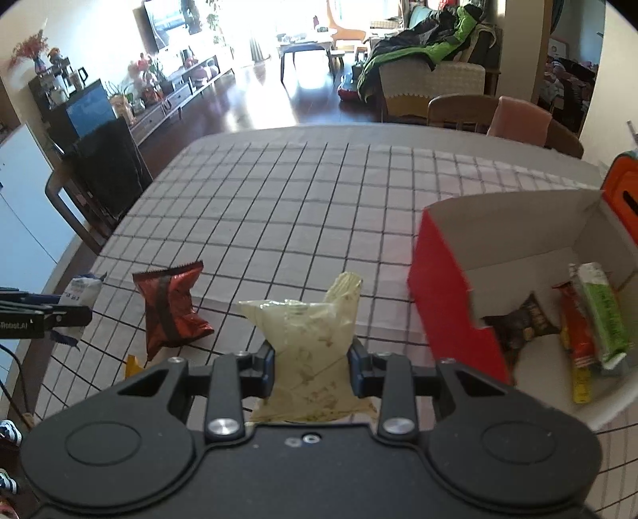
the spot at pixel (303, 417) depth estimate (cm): 11.2
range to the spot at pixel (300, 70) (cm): 312.2
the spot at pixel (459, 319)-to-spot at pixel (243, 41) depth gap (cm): 312.3
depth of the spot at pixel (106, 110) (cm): 157.4
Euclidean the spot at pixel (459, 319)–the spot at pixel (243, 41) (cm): 475.0
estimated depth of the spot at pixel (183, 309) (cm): 27.8
